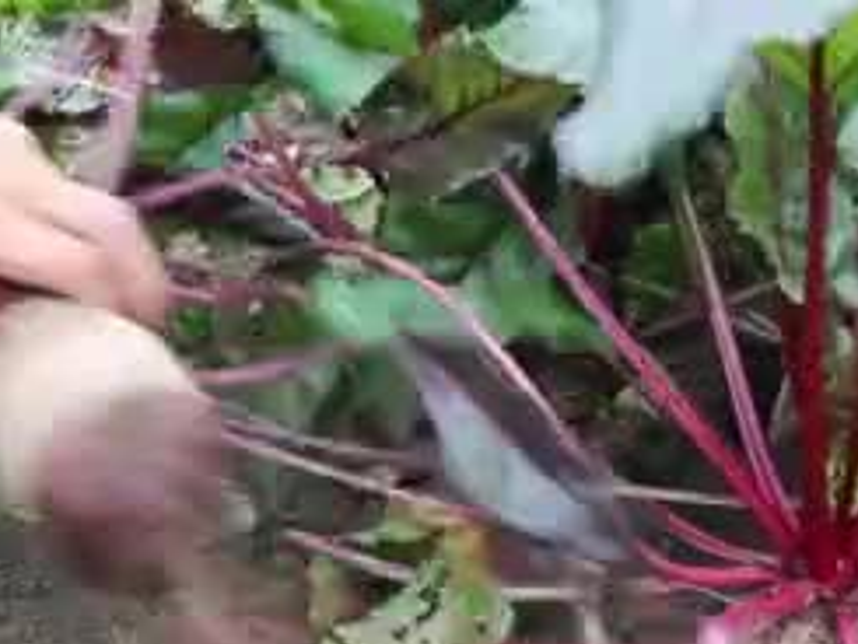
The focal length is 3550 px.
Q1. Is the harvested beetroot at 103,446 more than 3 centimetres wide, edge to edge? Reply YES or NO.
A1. YES

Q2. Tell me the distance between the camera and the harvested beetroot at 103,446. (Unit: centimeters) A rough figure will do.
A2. 99

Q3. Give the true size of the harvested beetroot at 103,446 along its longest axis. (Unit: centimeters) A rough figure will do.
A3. 9

